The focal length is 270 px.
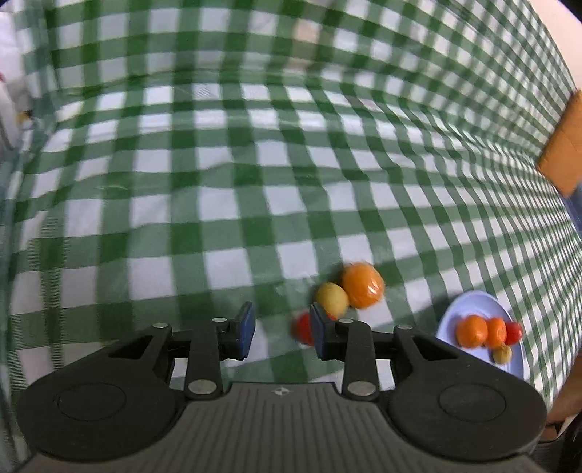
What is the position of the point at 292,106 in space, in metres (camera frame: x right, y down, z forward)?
(0.011, -0.174, 0.315)

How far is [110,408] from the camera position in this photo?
4.4 cm

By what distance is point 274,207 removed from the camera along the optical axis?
243mm

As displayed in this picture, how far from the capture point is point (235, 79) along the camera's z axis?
310mm

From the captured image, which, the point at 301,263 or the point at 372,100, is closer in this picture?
the point at 301,263

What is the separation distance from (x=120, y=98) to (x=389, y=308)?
0.385m

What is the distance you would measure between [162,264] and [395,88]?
0.450m

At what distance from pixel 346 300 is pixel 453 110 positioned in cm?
51.3

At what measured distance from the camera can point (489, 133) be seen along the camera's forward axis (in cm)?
50.2

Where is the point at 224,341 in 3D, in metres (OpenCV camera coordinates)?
(-0.023, 0.038, 0.096)

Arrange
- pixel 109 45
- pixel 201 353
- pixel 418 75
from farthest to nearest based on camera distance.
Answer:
pixel 418 75 → pixel 109 45 → pixel 201 353

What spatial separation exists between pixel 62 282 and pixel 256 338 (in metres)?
0.159

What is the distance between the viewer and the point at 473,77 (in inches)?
14.58

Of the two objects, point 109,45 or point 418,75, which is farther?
point 418,75

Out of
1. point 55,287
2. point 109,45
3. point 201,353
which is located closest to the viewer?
point 201,353

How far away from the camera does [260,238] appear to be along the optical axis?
8.97 inches

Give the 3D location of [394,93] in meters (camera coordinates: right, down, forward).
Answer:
(0.195, -0.263, 0.397)

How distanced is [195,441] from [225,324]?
64mm

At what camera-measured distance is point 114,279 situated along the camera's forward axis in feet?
0.563

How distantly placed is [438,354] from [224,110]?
1.007ft

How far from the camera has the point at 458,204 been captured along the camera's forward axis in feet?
1.104

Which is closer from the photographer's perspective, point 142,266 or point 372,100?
point 142,266

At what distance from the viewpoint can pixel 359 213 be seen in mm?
271
